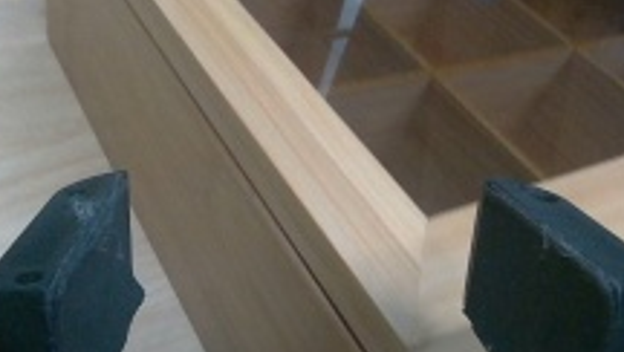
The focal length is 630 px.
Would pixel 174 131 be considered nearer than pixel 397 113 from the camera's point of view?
Yes

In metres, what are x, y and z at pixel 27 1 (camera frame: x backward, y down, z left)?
(-0.300, -0.087, 0.141)

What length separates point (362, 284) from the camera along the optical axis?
0.117 m

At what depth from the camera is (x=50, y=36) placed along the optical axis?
27.7cm

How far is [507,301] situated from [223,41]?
10.0 centimetres

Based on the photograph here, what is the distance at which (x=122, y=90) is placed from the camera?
0.677 ft

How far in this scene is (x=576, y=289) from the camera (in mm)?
77

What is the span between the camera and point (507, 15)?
0.257 meters

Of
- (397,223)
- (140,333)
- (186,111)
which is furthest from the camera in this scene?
(140,333)

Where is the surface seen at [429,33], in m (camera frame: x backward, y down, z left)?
(-0.288, -0.063, -0.051)

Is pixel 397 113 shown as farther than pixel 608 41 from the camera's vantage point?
No

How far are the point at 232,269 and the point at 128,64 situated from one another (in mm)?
79

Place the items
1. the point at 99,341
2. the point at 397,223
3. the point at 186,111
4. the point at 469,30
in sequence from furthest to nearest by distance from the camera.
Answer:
the point at 469,30 > the point at 186,111 > the point at 397,223 > the point at 99,341

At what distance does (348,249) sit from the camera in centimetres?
12.2

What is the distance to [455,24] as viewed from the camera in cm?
27.7

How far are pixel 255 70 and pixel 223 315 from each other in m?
0.069

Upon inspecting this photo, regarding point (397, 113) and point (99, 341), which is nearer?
point (99, 341)

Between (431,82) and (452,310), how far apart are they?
0.351 ft

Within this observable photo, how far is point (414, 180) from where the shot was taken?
0.212 m

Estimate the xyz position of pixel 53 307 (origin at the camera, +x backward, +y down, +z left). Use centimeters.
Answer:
(-6.7, 1.5, 2.9)

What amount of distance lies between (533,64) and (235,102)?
12.9cm

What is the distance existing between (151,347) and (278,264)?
7.1 centimetres

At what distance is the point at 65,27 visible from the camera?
0.253 m
